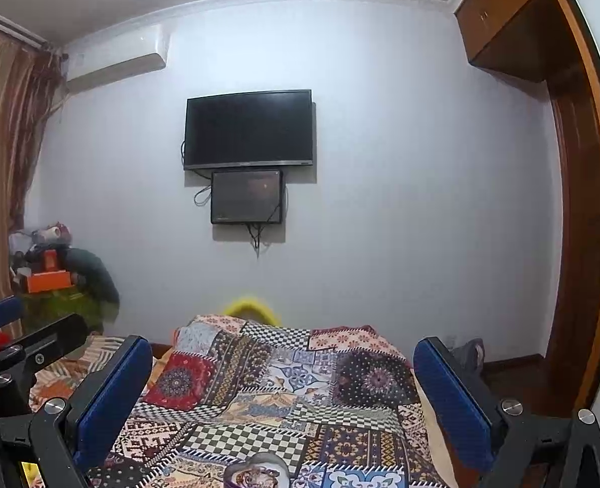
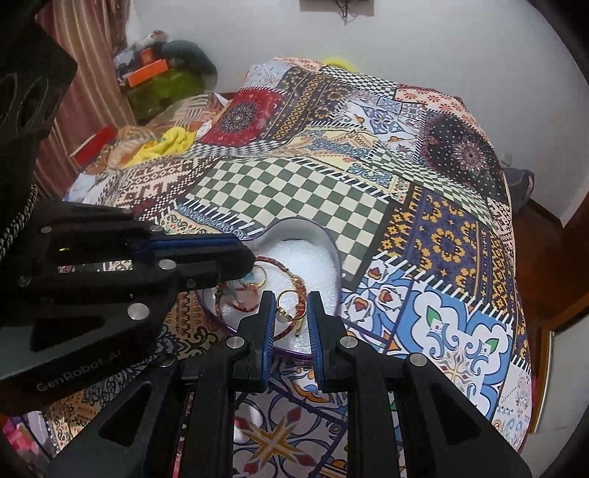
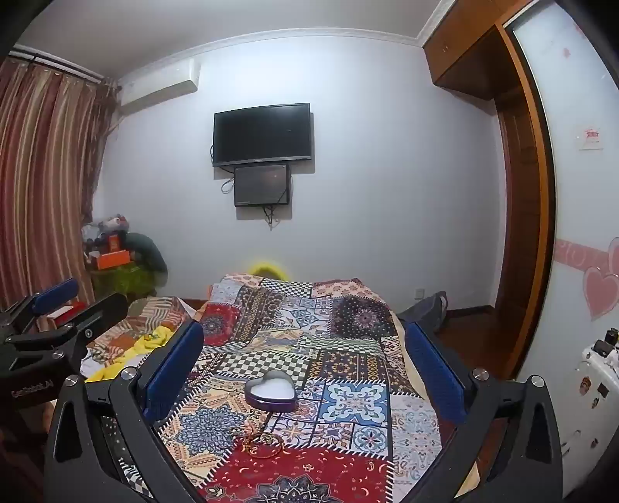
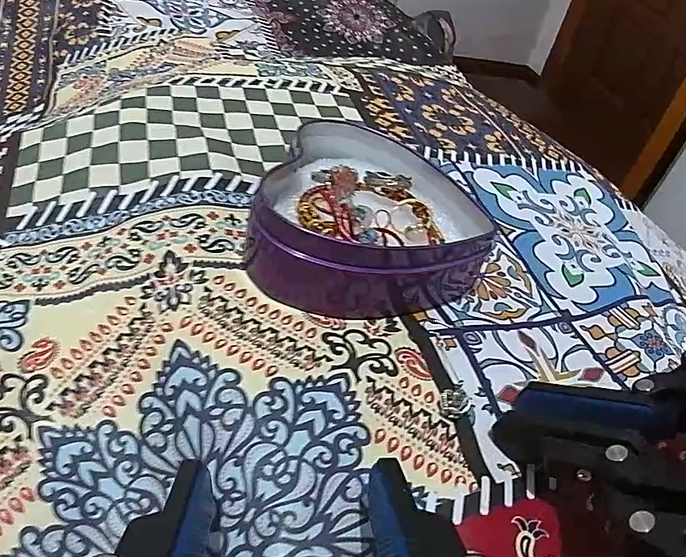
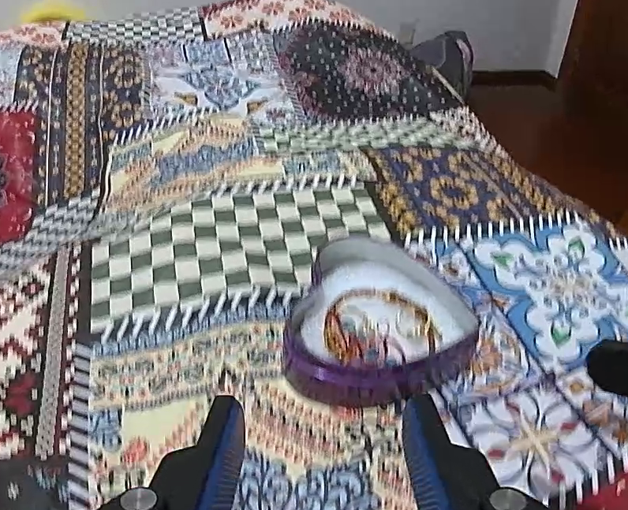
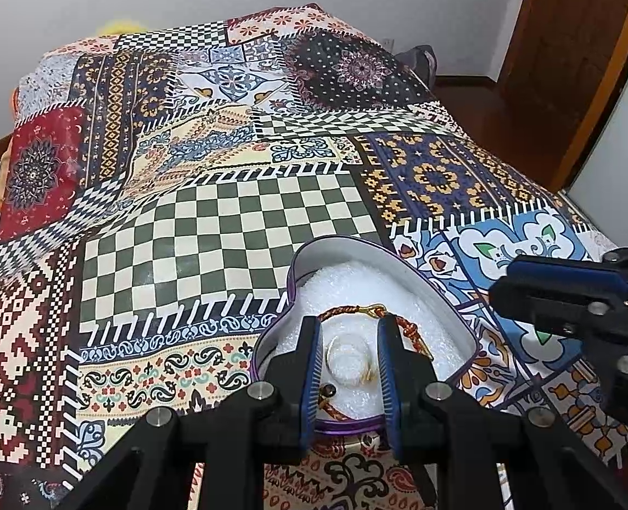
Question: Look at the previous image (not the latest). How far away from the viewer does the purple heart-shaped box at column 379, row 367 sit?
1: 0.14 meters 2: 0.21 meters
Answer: 2

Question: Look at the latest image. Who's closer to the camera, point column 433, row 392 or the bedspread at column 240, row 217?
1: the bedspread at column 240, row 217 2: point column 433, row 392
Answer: 2

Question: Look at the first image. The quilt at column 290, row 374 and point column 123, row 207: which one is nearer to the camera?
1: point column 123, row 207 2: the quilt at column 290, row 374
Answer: 2

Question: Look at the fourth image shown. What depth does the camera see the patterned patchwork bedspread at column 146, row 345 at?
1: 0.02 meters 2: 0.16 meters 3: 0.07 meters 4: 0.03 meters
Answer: 2

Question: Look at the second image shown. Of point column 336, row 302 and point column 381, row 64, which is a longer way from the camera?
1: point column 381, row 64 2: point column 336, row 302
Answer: 1

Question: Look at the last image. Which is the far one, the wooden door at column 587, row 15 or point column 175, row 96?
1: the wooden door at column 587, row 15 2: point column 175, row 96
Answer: 1

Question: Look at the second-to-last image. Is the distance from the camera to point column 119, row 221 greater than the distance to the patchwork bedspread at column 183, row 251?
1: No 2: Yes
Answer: 2

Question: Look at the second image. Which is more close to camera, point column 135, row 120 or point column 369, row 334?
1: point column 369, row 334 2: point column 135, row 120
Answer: 1

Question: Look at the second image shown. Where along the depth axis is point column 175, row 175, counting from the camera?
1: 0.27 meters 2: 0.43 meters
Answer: 1

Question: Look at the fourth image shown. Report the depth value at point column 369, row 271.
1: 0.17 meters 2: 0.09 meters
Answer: 1

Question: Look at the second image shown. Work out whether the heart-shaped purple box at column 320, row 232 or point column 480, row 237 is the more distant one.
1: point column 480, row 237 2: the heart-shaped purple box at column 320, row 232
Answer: 1

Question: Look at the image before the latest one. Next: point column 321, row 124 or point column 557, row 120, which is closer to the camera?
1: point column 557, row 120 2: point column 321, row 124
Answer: 2

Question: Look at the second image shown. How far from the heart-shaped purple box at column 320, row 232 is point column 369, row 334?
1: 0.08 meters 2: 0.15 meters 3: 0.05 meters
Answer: 1

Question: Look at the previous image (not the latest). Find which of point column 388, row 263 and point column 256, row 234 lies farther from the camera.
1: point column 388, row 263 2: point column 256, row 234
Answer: 2

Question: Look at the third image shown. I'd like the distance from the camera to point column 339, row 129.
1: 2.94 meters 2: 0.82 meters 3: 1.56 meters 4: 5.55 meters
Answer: 3

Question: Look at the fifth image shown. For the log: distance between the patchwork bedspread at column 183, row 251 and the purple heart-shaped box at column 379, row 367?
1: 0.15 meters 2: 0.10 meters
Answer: 1

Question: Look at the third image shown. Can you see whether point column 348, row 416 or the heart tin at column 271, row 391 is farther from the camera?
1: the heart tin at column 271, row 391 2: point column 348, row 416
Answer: 1

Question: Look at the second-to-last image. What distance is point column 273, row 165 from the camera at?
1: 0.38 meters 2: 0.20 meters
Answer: 1

